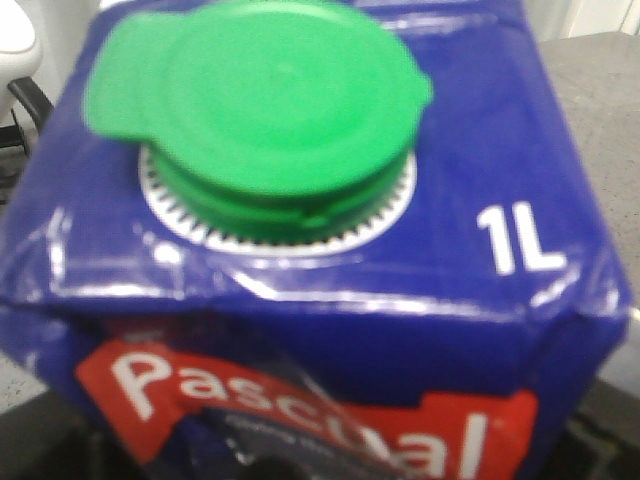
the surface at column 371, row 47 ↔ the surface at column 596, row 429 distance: 58 mm
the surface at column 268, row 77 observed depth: 55 mm
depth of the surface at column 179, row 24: 62 mm
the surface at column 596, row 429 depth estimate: 66 mm
